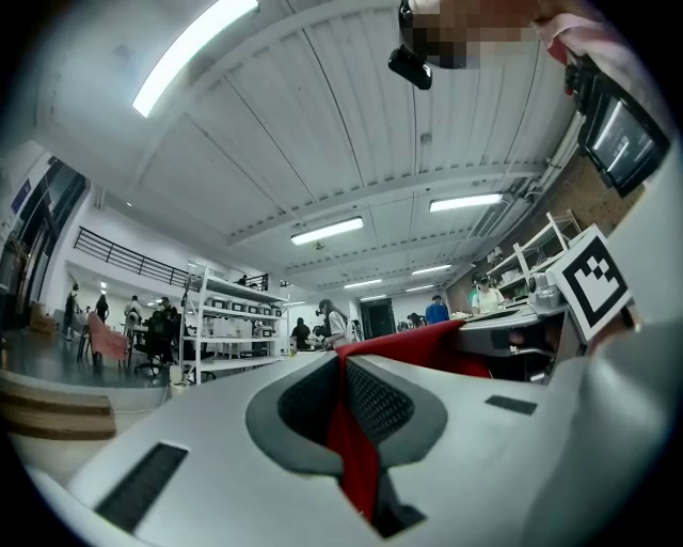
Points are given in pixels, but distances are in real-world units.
Query: Please estimate how far pixel (355,222) lies from pixel (383,178). A rough figure will do.
Result: 0.7 metres.
Query: Work out how much farther pixel (402,236) lies from the camera than pixel (374,122) does. A rough figure will do.
Result: 2.1 metres.
Query: quick q: pixel (231,350) farther from cam than pixel (383,178)? Return a boolean.
Result: True
Query: How far apart, point to point, are pixel (231,350) and pixel (369,183)? A rough figure will do.
Result: 6.2 metres.
Query: Tell me the distance between the camera and pixel (369,183). A rough figure will do.
Result: 2.1 metres.
Query: Guess how far pixel (242,196) is from the lens. A rough figure will do.
Result: 2.0 metres.
Query: distance from pixel (402,236) to pixel (374,122)? A rough figure will do.
Result: 2.5 metres.
